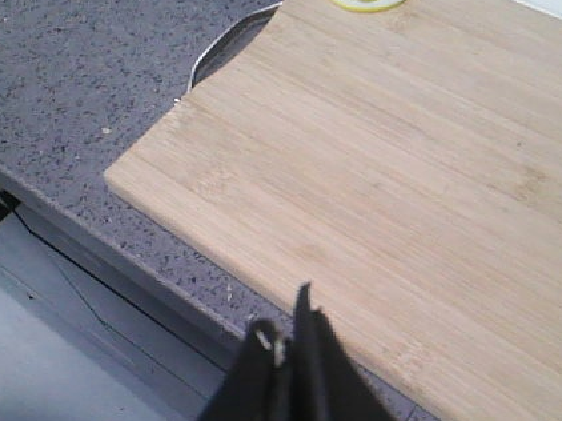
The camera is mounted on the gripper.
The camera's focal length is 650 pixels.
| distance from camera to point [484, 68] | 37 cm |
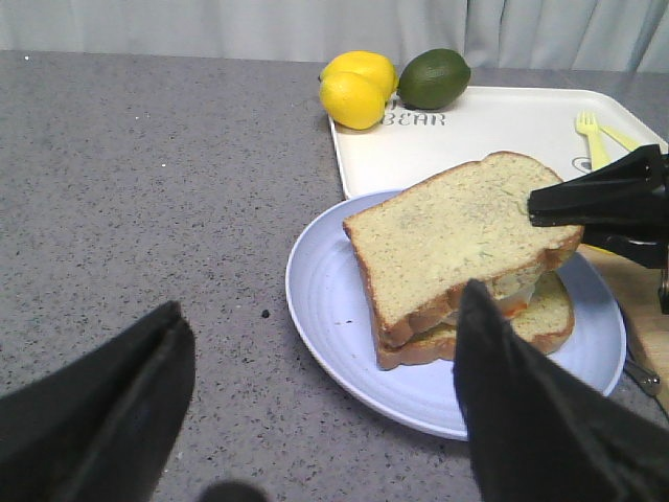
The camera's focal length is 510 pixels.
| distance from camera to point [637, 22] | 76 cm |
